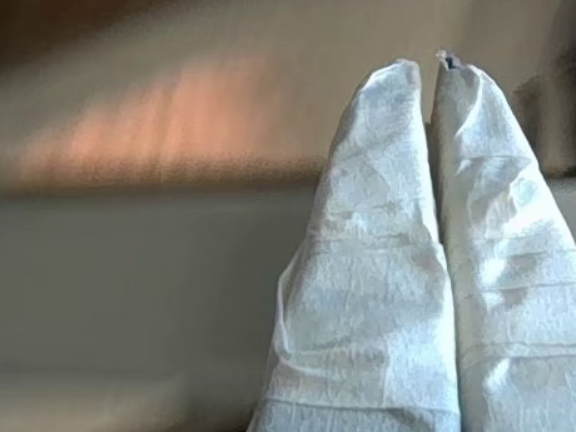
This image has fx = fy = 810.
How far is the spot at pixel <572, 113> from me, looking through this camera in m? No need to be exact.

0.40 m

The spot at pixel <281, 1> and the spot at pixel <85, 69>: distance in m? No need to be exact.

0.11 m

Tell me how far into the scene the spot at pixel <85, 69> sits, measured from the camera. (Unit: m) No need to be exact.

0.43 m

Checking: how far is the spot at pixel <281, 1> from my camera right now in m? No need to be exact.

0.41 m

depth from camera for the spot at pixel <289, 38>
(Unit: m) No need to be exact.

0.41 m

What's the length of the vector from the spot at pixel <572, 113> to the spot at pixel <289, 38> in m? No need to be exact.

0.15 m

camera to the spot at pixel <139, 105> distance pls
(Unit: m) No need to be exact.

0.43 m

